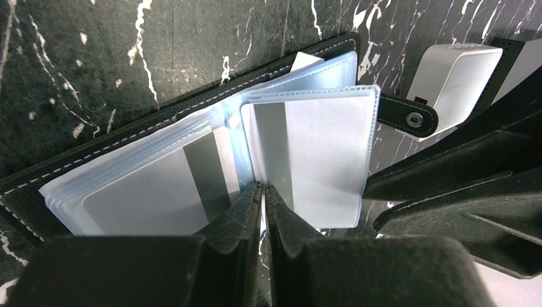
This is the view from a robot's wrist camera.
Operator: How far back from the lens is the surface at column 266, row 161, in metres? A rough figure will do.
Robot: 0.13m
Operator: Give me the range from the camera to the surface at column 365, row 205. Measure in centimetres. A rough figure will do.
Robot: 28cm
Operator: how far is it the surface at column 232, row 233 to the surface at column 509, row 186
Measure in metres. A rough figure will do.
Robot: 0.11m
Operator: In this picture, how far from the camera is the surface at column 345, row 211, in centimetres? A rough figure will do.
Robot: 16cm
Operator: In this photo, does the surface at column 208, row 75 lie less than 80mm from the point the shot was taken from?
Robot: Nope
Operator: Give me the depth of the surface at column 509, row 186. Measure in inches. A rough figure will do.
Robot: 4in
